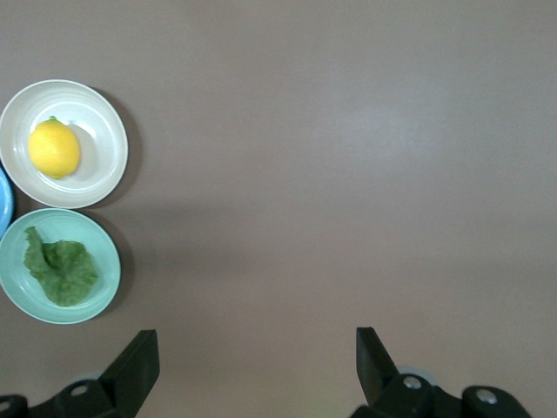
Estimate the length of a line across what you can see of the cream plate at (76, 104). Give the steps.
Actual span ≈ 19.6 cm
Opposite edges: (63, 80), (63, 207)
Span in pixels = 207 − 80 = 127 px
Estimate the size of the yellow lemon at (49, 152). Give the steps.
Actual span ≈ 7.3 cm
Opposite edges: (36, 167), (71, 131)
Span in pixels = √((71 − 36)² + (167 − 131)²) = 50 px
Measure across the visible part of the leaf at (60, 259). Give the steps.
Actual span ≈ 9.1 cm
Opposite edges: (35, 278), (83, 244)
Span in pixels = √((83 − 35)² + (278 − 244)²) = 59 px
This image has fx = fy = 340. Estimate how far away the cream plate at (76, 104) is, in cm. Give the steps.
Depth = focal length × actual span ÷ span in pixels = 340 × 19.6 ÷ 127 = 52.5 cm
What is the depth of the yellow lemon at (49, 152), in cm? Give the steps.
Depth = focal length × actual span ÷ span in pixels = 340 × 7.3 ÷ 50 = 49.6 cm
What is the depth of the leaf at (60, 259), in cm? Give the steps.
Depth = focal length × actual span ÷ span in pixels = 340 × 9.1 ÷ 59 = 52.4 cm
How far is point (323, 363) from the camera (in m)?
0.604
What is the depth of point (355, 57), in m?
0.531
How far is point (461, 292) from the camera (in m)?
0.593
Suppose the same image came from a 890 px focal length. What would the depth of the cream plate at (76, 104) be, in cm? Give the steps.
Depth = focal length × actual span ÷ span in pixels = 890 × 19.6 ÷ 127 = 137.4 cm
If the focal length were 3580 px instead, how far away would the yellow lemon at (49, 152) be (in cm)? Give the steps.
Depth = focal length × actual span ÷ span in pixels = 3580 × 7.3 ÷ 50 = 522.7 cm
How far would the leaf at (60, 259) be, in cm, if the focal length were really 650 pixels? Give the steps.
Depth = focal length × actual span ÷ span in pixels = 650 × 9.1 ÷ 59 = 100.3 cm
